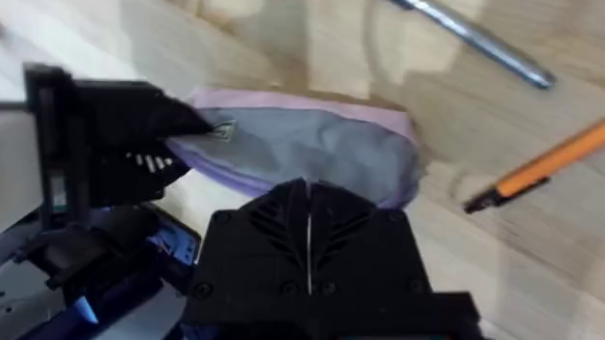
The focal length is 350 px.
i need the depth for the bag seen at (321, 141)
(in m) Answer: I'd say 0.254 metres.
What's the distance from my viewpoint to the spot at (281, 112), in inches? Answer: It's about 11.0 inches away.
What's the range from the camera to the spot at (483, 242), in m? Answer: The camera is 0.308 metres from the spot at (483, 242).
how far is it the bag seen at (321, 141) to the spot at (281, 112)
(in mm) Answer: It's about 47 millimetres.
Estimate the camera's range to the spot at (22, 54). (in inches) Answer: 17.9 inches or so.
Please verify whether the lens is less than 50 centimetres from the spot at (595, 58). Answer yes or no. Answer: Yes
